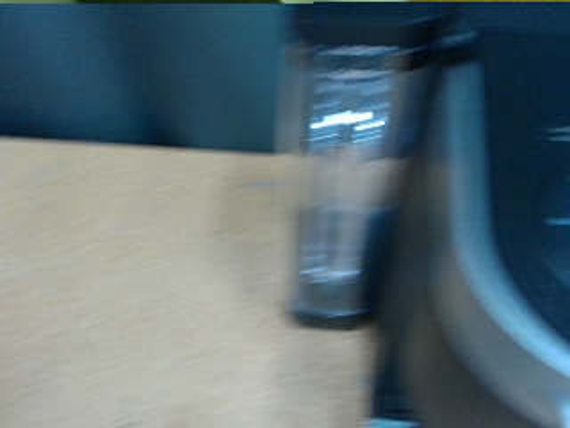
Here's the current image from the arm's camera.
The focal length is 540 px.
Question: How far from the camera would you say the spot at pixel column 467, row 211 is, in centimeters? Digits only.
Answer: 18.1

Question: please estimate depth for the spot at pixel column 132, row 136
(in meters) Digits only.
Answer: 0.655

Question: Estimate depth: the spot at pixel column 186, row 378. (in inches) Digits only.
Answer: 18.3

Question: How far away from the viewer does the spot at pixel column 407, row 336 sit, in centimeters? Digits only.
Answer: 25.0

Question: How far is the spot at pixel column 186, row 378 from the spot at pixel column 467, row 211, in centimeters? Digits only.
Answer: 34.9

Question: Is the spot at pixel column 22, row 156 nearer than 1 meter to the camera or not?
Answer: Yes.

